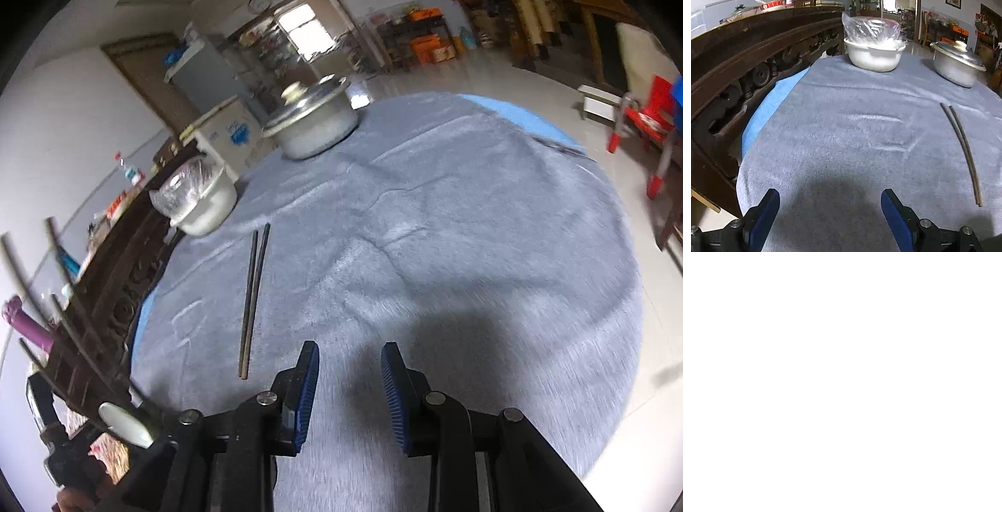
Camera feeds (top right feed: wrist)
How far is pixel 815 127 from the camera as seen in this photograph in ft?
0.86

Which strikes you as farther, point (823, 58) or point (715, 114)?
point (823, 58)

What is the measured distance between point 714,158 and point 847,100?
28.2 cm

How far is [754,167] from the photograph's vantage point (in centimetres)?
19.9

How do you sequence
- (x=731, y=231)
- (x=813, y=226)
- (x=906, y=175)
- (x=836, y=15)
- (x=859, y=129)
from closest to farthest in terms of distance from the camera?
(x=731, y=231)
(x=813, y=226)
(x=906, y=175)
(x=859, y=129)
(x=836, y=15)

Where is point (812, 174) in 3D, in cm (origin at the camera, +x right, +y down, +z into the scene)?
(-4.3, 6.3, 19.8)

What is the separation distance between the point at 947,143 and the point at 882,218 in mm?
180

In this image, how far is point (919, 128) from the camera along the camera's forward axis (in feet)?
0.88

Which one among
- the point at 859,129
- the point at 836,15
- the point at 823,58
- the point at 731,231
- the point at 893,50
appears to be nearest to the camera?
the point at 731,231

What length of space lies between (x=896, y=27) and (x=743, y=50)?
37.2 cm

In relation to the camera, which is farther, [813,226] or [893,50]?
[893,50]

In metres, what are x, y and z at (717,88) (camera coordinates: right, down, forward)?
(-0.212, -0.073, 0.201)

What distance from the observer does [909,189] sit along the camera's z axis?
7.26 inches

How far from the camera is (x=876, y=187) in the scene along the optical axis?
0.19 m

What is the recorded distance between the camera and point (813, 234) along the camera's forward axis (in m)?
0.14

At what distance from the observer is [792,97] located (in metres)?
0.33

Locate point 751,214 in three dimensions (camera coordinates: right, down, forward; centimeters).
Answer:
(-5.2, 4.8, 6.7)

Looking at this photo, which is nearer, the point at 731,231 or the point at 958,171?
the point at 731,231

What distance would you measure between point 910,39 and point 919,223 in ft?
15.97

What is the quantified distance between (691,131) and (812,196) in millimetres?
215

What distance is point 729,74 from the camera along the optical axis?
8.67 inches

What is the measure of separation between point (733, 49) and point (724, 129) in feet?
0.50

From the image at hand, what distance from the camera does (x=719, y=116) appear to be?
222mm
